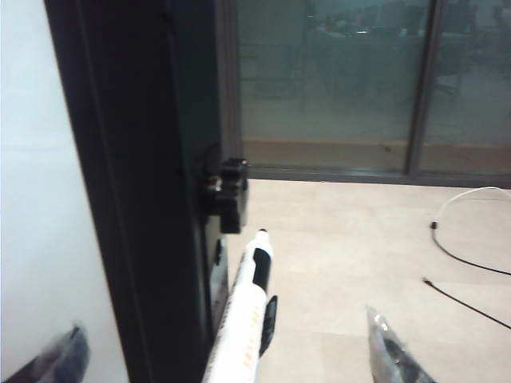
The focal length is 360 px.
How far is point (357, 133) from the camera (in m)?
2.059
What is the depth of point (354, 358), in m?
1.086
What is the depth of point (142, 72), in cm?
7.8
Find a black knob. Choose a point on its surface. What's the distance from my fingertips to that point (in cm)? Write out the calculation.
Where the fingertips would meet: at (226, 331), depth ≈ 9.6 cm
Black knob: at (227, 187), depth ≈ 10.2 cm
Ahead = object depth - fingertip depth = 10.2 - 9.6 = 0.6 cm
Right of the fingertips ≈ 0.0 cm
Down from the fingertips ≈ -3.8 cm
Distance = √(ahead² + right² + down²) = √(0.6² + 0.0² + (-3.8)²) = 3.8 cm
